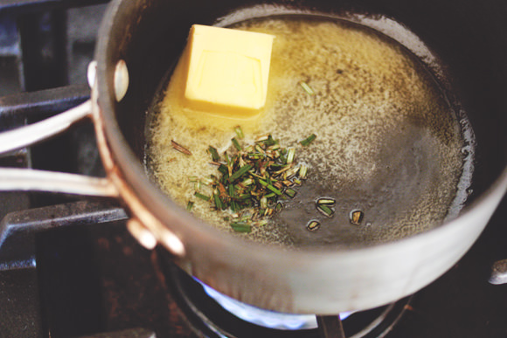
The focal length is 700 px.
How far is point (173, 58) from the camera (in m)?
0.33
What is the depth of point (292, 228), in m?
0.29
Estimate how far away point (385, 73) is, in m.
0.33
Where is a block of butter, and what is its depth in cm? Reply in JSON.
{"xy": [227, 71], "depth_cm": 30.1}
